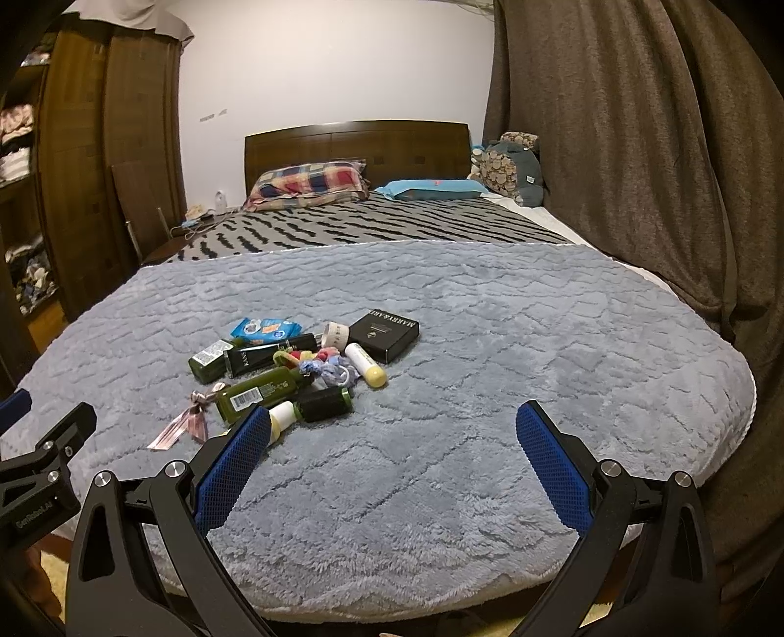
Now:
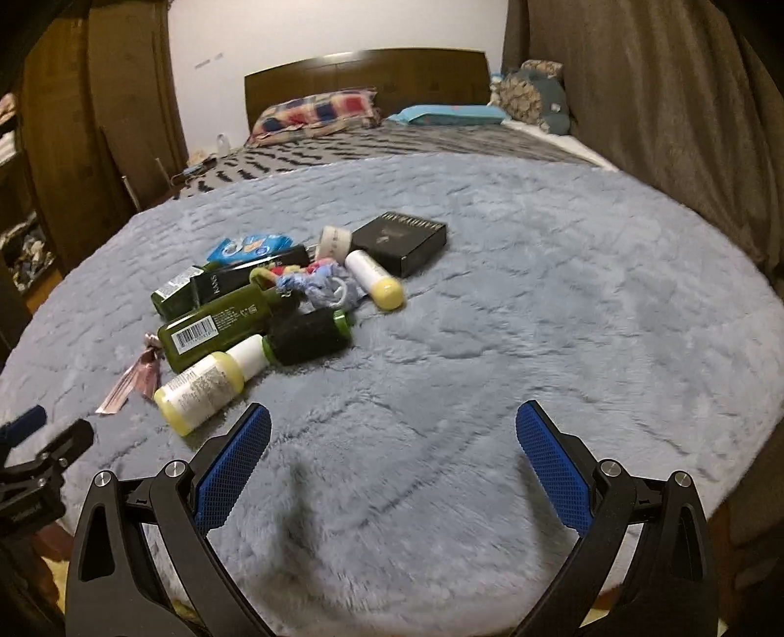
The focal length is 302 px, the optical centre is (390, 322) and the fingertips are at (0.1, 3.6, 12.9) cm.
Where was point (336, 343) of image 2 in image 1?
[343, 409]
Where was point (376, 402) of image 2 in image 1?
[369, 445]
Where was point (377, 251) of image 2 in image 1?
[368, 344]
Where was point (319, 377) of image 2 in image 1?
[332, 430]
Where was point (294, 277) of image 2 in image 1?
[312, 363]
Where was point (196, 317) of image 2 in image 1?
[246, 386]
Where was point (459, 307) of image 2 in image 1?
[423, 386]
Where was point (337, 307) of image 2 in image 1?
[343, 386]
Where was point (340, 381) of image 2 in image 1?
[346, 433]
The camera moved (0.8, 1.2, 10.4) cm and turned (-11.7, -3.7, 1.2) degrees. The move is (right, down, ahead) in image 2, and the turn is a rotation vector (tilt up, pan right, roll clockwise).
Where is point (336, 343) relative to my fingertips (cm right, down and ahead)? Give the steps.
In image 1: (343, 409)
Lens distortion: small
Without the rotation = (343, 409) rotated by (11.7, 3.7, -1.2) degrees = (365, 345)
Shift in x = 365 - 336 = 29 px
Pixels from centre = 365 - 390 = -25 px
Depth = (focal length * move right - pixels from centre * move ahead) / shift = (302 * 0.8 - (-25) * 10.4) / 29 = (241.6 - (-260)) / 29 = 501.6 / 29 = 17.3 cm
Right of the camera = (x - centre x) * depth / focal length = (336 - 390) * 17.3 / 302 = -3.1 cm
Down from the camera = (y - centre y) * depth / focal length = (343 - 322) * 17.3 / 302 = 1.2 cm
Offset = (right, down, depth) - fingertips = (-3.1, 1.2, 17.3) - (0.1, 3.6, 12.9) = (-3.2, -2.4, 4.4) cm
Is that point where the fingertips would close? no
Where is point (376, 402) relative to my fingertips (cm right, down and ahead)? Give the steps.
In image 1: (369, 445)
Lens distortion: too large to triangulate
Depth by eye ≈ 15.4 cm
Right of the camera = (x - centre x) * depth / focal length = (376 - 390) * 15.4 / 302 = -0.7 cm
Down from the camera = (y - centre y) * depth / focal length = (402 - 322) * 15.4 / 302 = 4.1 cm
Offset = (right, down, depth) - fingertips = (-0.7, 4.1, 15.4) - (0.1, 3.6, 12.9) = (-0.8, 0.5, 2.5) cm
Is that point where the fingertips would close? no
